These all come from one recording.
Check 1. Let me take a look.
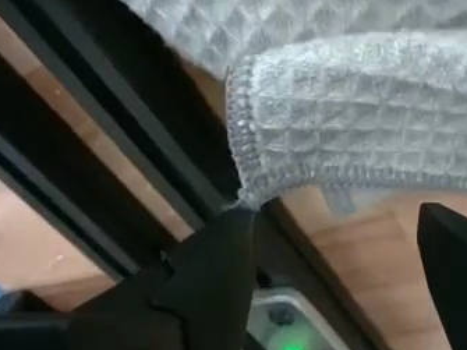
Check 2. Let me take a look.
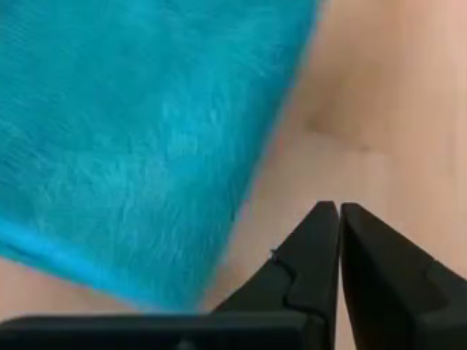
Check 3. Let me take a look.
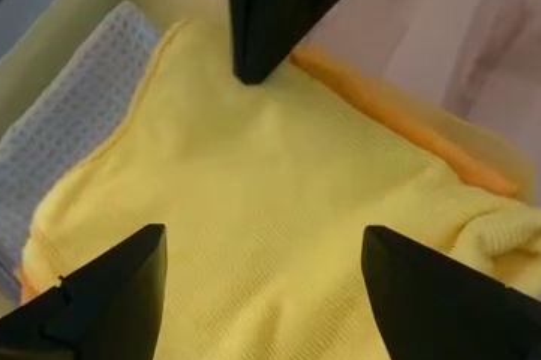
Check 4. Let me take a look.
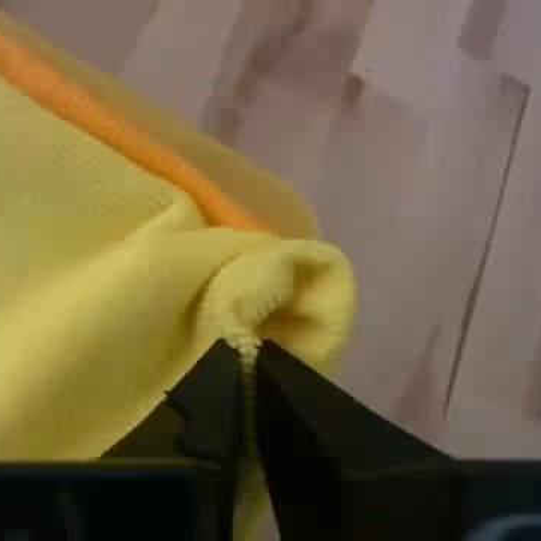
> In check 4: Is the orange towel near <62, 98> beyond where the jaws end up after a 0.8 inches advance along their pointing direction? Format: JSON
{"result": true}
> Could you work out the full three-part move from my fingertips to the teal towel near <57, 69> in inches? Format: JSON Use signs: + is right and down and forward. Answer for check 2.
{"right_in": -3.7, "down_in": -1.0, "forward_in": 2.3}
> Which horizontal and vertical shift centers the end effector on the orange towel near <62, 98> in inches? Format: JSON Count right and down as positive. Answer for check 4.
{"right_in": -1.9, "down_in": -2.2}
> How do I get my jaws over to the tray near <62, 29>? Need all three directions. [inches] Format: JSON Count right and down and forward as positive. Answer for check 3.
{"right_in": -4.2, "down_in": -1.2, "forward_in": 7.9}
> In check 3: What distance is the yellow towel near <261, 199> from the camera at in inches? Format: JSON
{"result_in": 8.3}
